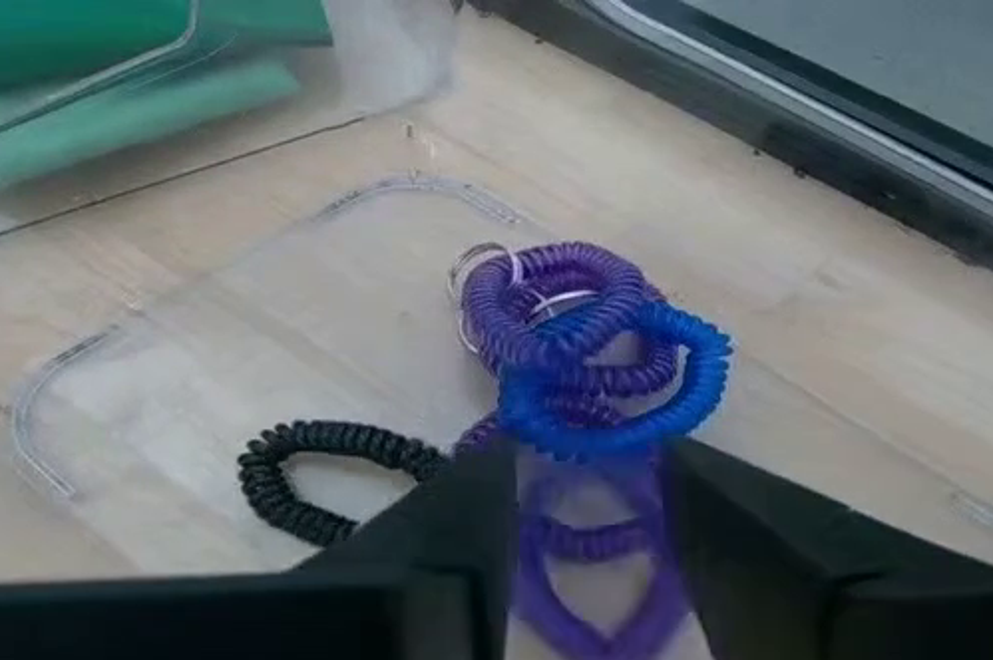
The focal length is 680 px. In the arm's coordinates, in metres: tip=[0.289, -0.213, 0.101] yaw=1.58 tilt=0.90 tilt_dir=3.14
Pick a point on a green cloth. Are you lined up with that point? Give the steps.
Green cloth: at (136, 112)
Spot straight below the gripper: (543, 584)
Gap right in the image ≈ -0.142 m
Gap up in the image ≈ 0.156 m
Image right, in the arm's axes = (cos(yaw), sin(yaw)) = (cos(1.58), sin(1.58)) = (-0.009, 1.000)
Image up, in the arm's axes = (-sin(yaw), cos(yaw)) = (-1.000, -0.009)
Move = gap right × image right + gap up × image up = -0.142 × (-0.009, 1.000) + 0.156 × (-1.000, -0.009) = (-0.155, -0.143) m
Goal = tip + move = (0.289, -0.213) + (-0.155, -0.143) = (0.134, -0.356) m
Length of the move = √((-0.155)² + (-0.143)²) = 0.211 m
Lined up (within 0.02 m)? 0.211 ≥ 0.02, so no
